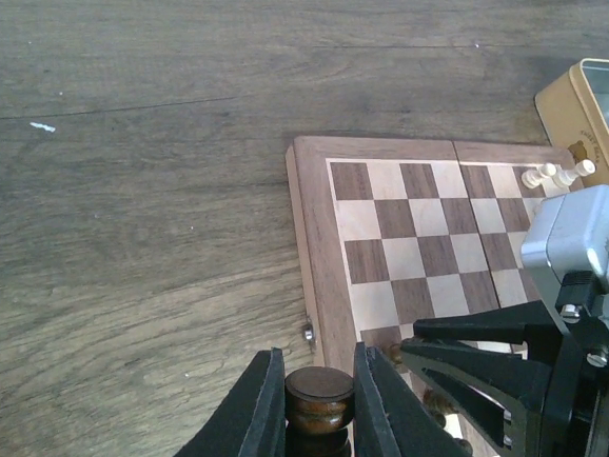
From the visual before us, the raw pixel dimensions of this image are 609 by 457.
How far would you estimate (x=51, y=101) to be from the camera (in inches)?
11.25

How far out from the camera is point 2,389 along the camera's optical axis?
0.740 ft

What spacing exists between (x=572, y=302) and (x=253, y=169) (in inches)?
9.27

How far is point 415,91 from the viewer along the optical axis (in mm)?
396

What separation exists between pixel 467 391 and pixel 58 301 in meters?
0.235

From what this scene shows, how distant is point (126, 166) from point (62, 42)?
0.362 ft

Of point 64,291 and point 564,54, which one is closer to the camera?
point 64,291

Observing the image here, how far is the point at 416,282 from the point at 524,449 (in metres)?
0.134

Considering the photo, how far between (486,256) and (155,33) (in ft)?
1.043

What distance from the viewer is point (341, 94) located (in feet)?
1.202

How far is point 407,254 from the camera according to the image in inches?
11.80

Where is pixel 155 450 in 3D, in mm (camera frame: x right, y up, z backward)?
(-85, -126, -236)

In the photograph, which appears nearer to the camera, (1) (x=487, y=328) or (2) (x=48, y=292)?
(1) (x=487, y=328)

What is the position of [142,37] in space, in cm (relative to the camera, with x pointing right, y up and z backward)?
(-12.8, 15.1, -32.5)

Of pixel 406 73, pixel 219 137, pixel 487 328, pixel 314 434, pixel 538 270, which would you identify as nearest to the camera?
pixel 314 434

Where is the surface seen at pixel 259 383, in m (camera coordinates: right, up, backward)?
(-0.008, -0.027, -0.073)

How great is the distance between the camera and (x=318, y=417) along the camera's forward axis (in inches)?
3.35

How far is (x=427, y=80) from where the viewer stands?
0.405 m

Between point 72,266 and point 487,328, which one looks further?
point 72,266

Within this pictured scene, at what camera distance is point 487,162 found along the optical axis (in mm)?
356

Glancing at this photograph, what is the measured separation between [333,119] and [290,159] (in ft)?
0.229

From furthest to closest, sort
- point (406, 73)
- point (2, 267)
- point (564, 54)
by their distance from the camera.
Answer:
point (564, 54) → point (406, 73) → point (2, 267)

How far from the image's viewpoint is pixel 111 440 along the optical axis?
0.232m
